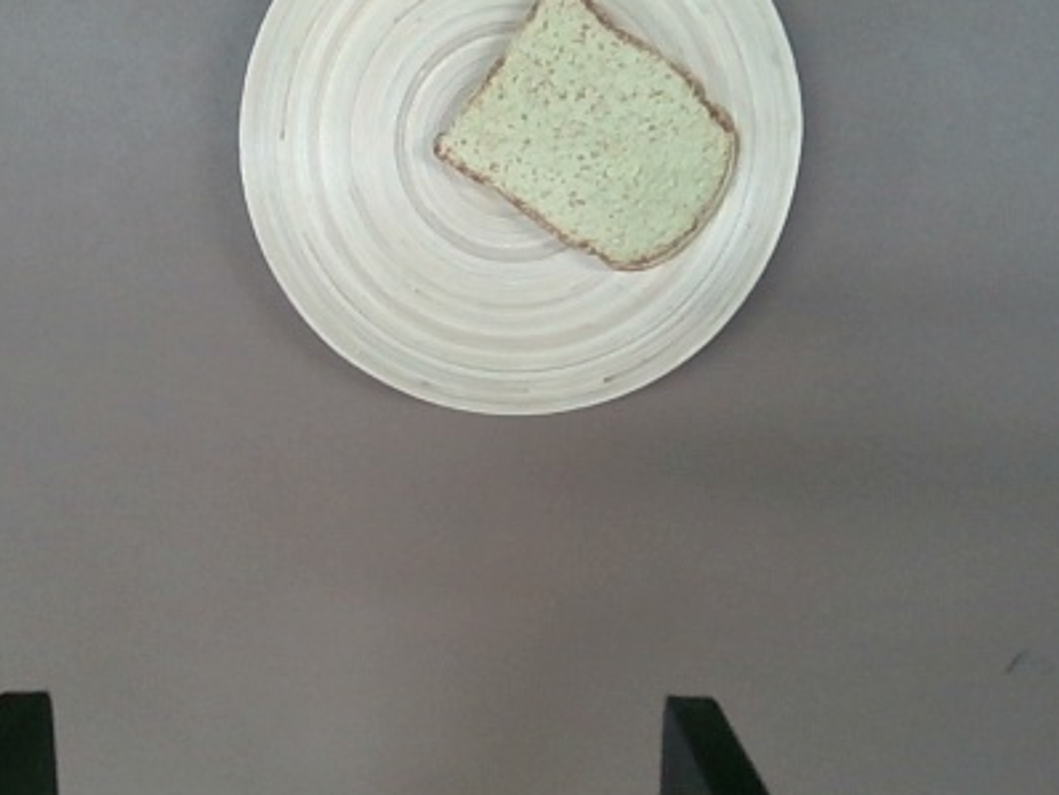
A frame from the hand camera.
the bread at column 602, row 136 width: 6 inches
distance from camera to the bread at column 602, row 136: 22 inches
